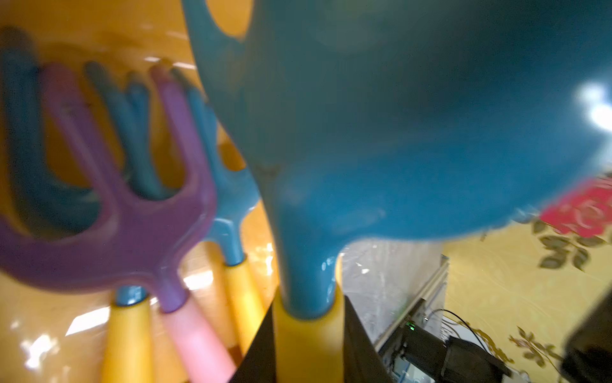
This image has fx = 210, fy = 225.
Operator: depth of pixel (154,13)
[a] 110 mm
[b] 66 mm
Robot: a
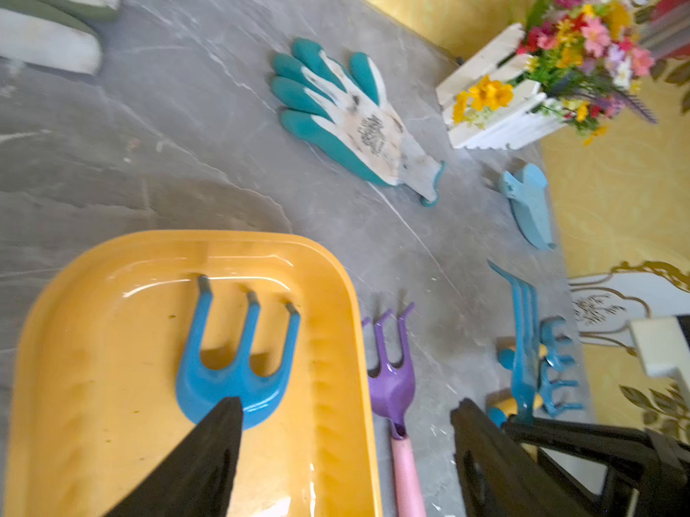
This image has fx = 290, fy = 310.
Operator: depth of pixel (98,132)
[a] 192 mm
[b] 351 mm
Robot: a
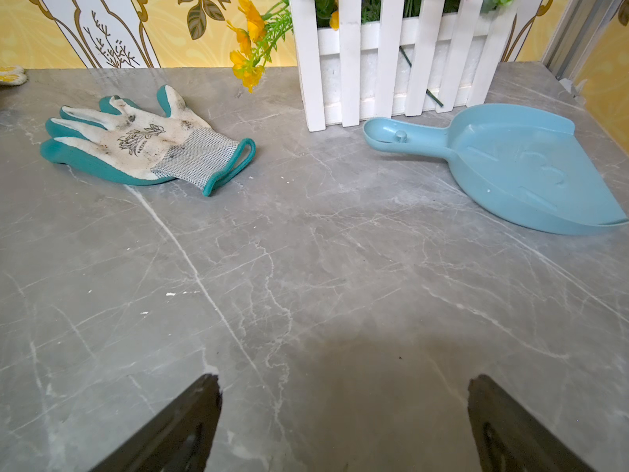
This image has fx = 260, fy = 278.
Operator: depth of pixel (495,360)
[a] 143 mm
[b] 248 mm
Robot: a
